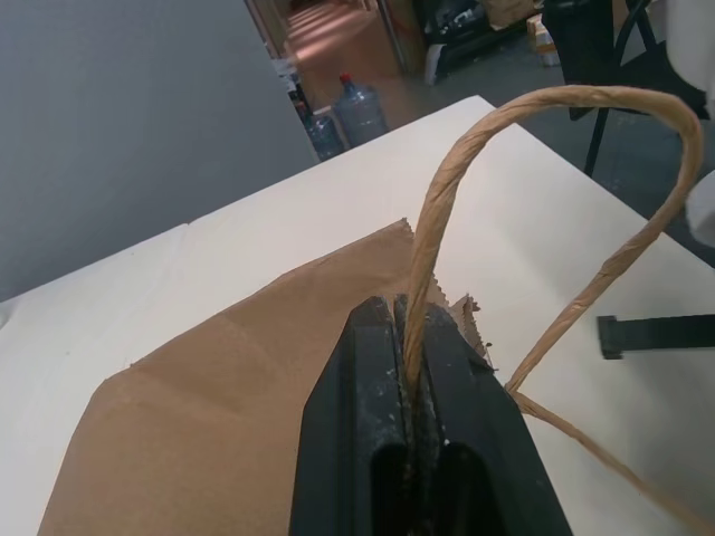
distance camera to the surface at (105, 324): 44 cm
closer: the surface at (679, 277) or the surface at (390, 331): the surface at (390, 331)
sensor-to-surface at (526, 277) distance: 26 cm
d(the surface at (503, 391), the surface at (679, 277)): 19 cm
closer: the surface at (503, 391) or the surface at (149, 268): the surface at (503, 391)
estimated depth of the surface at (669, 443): 16 cm
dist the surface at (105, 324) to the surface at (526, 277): 40 cm
